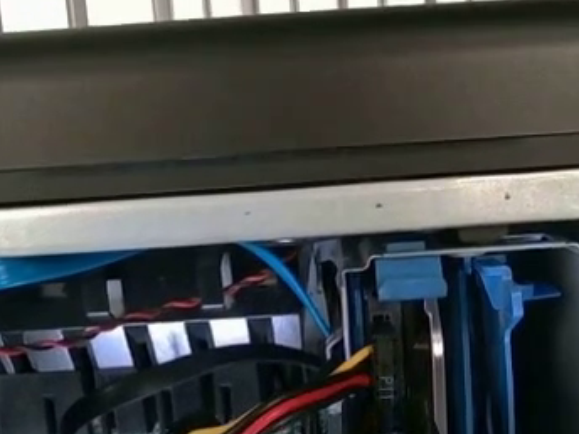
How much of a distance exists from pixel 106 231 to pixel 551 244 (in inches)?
4.08

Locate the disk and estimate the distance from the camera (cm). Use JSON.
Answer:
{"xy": [406, 389], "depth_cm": 16.7}

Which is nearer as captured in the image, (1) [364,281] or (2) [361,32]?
(2) [361,32]

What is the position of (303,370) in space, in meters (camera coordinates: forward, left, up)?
(0.225, -0.005, -0.053)

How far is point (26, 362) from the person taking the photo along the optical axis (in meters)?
0.231

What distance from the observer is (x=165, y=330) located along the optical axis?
8.65 inches

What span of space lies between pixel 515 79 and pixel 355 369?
7.8 centimetres

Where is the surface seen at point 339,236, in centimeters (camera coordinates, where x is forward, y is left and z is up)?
(14.4, -1.1, -0.4)

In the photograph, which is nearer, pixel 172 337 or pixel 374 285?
pixel 374 285

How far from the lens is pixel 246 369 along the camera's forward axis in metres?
0.225

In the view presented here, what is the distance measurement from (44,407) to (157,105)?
5.46 inches

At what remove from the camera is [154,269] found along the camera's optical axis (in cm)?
21.3

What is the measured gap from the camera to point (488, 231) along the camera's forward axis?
0.490 ft

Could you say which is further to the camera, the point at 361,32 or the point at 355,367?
the point at 355,367

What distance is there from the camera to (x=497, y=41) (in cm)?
13.7

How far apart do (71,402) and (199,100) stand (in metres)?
0.138

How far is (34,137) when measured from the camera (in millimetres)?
143

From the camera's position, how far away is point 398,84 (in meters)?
0.138
